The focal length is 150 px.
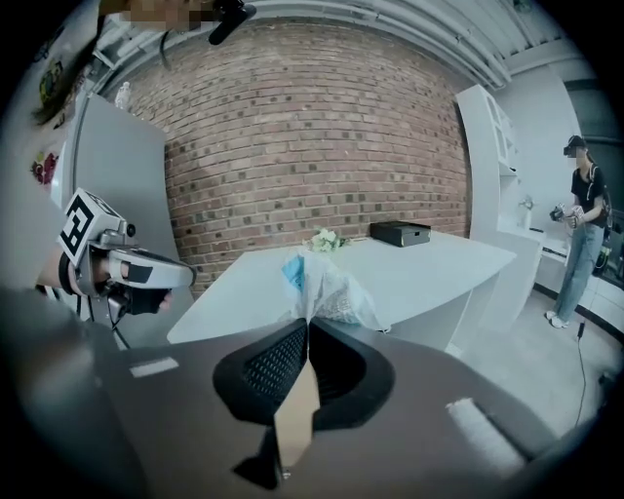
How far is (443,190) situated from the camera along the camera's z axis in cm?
83.1

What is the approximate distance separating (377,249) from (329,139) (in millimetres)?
617

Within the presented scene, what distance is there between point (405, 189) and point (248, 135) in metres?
0.953

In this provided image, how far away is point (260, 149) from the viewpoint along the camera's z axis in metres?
0.649

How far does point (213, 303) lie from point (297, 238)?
536 millimetres

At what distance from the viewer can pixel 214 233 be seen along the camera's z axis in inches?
28.57

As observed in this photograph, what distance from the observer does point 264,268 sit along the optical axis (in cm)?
53.6

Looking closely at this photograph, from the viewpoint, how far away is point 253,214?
73.2 cm

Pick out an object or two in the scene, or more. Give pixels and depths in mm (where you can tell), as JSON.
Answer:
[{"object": "person", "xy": [583, 235]}, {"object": "black box", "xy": [399, 233], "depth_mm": 592}]

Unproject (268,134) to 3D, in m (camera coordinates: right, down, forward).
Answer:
(-0.221, -0.582, 0.631)

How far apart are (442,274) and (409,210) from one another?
2.088ft

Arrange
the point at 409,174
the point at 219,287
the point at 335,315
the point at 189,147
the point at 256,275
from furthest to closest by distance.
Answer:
1. the point at 409,174
2. the point at 189,147
3. the point at 256,275
4. the point at 219,287
5. the point at 335,315

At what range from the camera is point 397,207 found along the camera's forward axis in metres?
0.819

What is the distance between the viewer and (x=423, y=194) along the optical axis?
82.0 centimetres

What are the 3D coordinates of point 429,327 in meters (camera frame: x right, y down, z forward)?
(0.242, 0.166, 0.233)

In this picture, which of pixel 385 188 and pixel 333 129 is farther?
pixel 385 188

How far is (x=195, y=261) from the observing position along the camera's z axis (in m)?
0.748

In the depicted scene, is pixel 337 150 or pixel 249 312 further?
pixel 337 150
